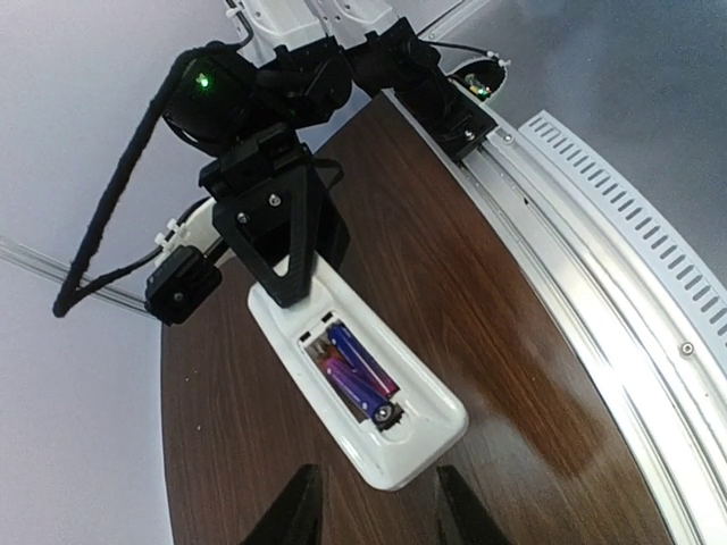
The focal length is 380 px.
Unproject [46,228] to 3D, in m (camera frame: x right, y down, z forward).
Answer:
(-0.684, -0.116, 0.594)

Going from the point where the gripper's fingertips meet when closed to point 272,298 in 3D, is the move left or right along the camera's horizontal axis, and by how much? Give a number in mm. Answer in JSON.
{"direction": "left", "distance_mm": 50}

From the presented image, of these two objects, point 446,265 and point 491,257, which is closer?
point 491,257

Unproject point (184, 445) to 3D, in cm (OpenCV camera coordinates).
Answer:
(-33.0, 28.4, 57.7)

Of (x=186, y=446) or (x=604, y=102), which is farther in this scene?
(x=186, y=446)

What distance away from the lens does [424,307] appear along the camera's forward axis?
37.6cm

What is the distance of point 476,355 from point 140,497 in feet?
2.17

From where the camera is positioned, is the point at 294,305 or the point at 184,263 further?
the point at 184,263

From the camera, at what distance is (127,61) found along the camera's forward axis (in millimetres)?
447

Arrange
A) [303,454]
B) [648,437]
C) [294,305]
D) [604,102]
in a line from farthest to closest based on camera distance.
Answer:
[303,454], [604,102], [648,437], [294,305]

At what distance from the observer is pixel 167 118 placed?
0.23 m

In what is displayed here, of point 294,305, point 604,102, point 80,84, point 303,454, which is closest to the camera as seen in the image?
point 294,305

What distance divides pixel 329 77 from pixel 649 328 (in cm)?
31.5

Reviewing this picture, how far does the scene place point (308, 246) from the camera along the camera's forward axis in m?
0.19

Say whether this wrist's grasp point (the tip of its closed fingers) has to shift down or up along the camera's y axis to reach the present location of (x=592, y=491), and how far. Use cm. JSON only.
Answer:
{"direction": "down", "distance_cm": 9.8}

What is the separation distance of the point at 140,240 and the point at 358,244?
1.754ft

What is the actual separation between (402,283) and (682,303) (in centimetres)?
27.0

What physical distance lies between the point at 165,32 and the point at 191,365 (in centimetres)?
57.3

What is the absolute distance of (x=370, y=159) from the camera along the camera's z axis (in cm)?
51.7

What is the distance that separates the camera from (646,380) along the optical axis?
224 mm

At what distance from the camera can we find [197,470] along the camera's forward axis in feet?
1.74

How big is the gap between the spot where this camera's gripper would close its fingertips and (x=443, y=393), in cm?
5.7

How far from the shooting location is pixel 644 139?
0.28m

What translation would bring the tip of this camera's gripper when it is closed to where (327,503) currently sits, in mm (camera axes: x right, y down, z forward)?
(-49, 180, 266)

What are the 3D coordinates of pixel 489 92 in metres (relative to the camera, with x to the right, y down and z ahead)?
(0.143, -0.235, 0.416)

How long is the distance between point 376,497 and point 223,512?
28.2 cm

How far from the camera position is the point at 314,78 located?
27.1 centimetres
